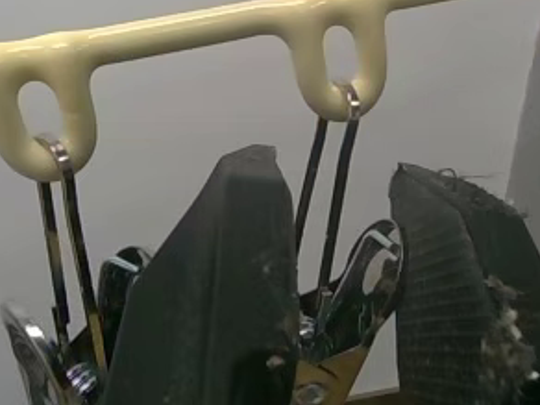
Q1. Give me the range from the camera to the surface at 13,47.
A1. 12.6 cm.

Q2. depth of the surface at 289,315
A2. 6.9 cm.

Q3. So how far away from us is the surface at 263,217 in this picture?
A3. 8.0 cm.

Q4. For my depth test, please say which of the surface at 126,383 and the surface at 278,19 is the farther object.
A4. The surface at 278,19.

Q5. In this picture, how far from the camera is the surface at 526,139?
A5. 80.1 cm.

